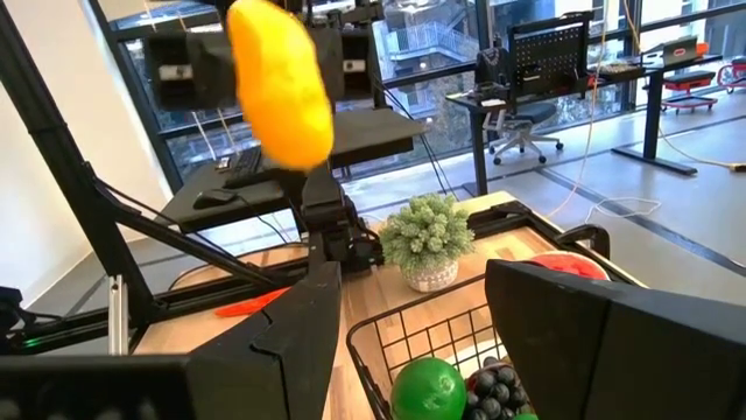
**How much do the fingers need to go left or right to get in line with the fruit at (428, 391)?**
3.2 cm right.

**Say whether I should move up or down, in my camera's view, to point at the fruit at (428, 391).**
Down.

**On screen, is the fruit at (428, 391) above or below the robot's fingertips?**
Below.

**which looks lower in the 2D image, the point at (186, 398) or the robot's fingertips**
The point at (186, 398).

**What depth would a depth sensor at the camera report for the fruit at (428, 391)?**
32.6 cm.

